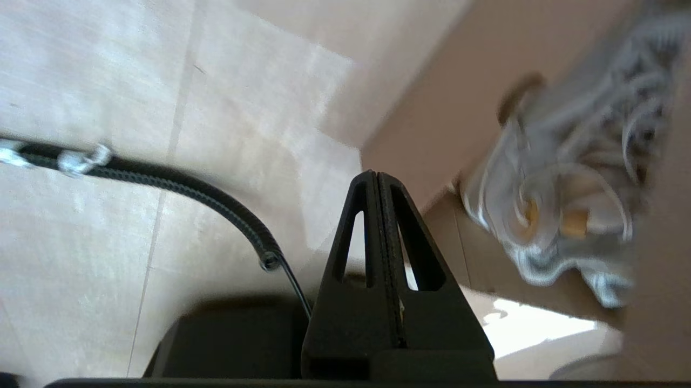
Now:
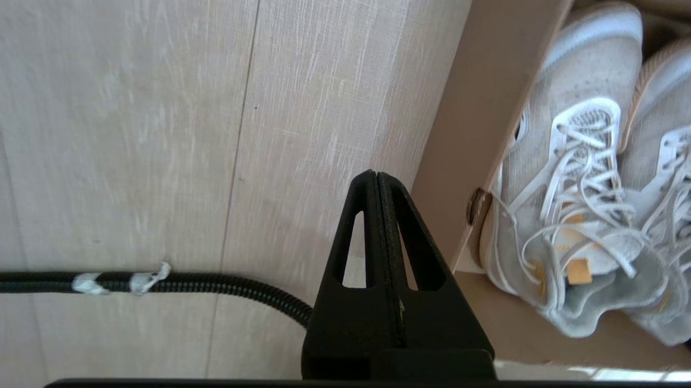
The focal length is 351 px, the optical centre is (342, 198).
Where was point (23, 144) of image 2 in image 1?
out of view
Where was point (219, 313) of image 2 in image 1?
[166, 206]
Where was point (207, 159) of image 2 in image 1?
[156, 34]
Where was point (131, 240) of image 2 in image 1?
[59, 113]
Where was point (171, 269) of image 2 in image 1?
[110, 154]
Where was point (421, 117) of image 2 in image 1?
[426, 39]
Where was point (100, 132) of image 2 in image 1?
out of view
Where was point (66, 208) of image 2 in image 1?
out of view
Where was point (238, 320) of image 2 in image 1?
[186, 216]
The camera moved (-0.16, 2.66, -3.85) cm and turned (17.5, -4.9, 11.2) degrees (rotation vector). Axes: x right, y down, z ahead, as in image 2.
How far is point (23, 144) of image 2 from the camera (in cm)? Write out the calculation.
Same point in image 1: out of view, so can't triangulate
Estimated depth ≈ 32.8 cm
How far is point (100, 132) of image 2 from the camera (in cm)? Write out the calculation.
Same point in image 1: out of view, so can't triangulate
Estimated depth ≈ 32.7 cm
